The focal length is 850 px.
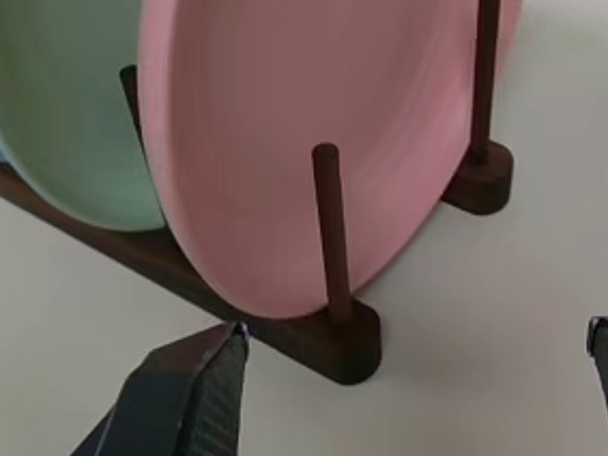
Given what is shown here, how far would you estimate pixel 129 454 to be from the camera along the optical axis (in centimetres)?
6.9

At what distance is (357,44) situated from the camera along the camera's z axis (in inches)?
10.92

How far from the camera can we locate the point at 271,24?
234 millimetres

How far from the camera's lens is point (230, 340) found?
9.0cm

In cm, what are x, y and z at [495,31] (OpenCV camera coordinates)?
(6.8, -7.0, 30.5)

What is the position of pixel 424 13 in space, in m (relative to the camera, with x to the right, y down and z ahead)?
(0.044, -0.076, 0.309)

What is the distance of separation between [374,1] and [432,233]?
3.83 inches

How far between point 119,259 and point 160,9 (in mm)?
173

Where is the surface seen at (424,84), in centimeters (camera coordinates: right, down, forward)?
(4.5, -5.3, 32.0)

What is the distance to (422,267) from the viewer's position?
32.2 centimetres

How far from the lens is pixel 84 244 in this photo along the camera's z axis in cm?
34.9

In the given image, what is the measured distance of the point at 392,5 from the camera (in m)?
0.288

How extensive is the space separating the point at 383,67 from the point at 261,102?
0.069m

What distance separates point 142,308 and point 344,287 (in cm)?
9.2

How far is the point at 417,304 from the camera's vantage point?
1.015ft

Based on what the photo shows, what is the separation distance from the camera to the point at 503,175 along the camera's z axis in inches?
12.88
